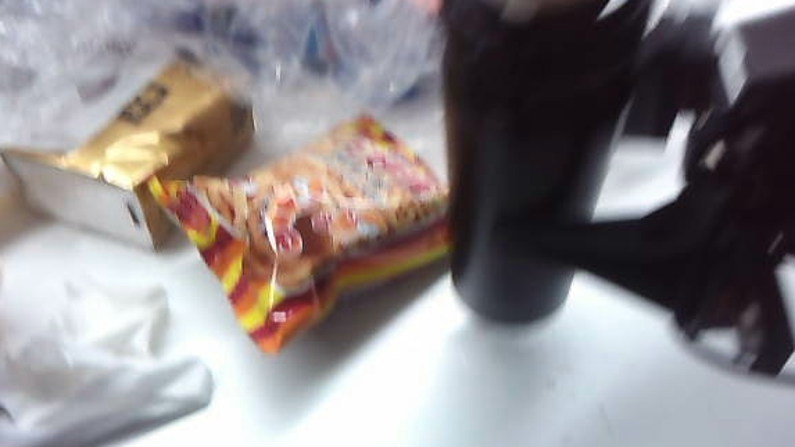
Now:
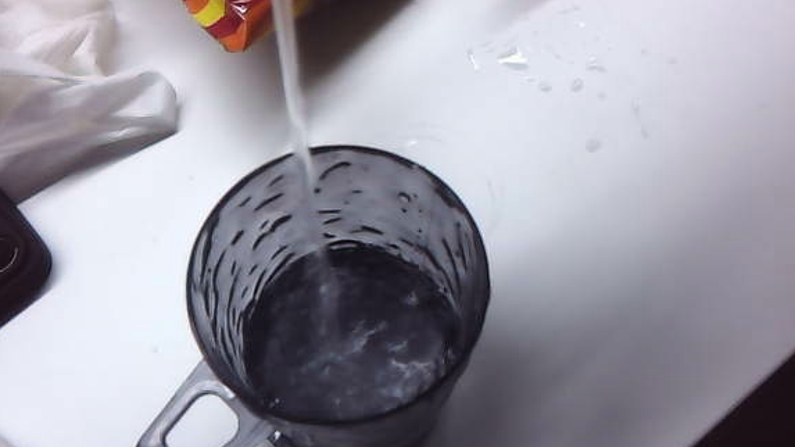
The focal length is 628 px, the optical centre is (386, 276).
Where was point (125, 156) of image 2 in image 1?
[160, 428]
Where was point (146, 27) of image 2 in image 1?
[192, 314]
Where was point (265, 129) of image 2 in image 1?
[283, 407]
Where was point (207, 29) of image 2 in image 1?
[249, 334]
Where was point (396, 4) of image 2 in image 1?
[399, 306]
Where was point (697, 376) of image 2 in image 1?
out of view
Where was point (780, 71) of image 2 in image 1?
[719, 381]
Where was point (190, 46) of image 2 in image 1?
[227, 332]
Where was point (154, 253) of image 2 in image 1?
out of view
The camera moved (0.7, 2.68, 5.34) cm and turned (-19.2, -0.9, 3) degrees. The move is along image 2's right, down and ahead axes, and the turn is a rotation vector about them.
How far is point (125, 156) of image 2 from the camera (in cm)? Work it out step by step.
In image 1: (160, 428)
Lens distortion: small
Without the rotation = (160, 428) rotated by (19.2, 0.9, -3) degrees = (179, 225)
Disparity in y = 225 - 156 = 69 px
Pixels from centre = 225 - 276 = -51 px
Depth = (focal length · move down - pixels from centre · move ahead) / disparity = (628 · 2.68 - (-51) · 5.34) / 69 = (1683.04 - (-272.34)) / 69 = 1955.38 / 69 = 28.3 cm
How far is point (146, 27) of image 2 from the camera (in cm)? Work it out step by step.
In image 1: (192, 314)
Lens distortion: small
Without the rotation = (192, 314) rotated by (19.2, 0.9, -3) degrees = (193, 110)
Disparity in y = 110 - 27 = 83 px
Pixels from centre = 110 - 276 = -166 px
Depth = (focal length · move down - pixels from centre · move ahead) / disparity = (628 · 2.68 - (-166) · 5.34) / 83 = (1683.04 - (-886.44)) / 83 = 2569.48 / 83 = 31.0 cm
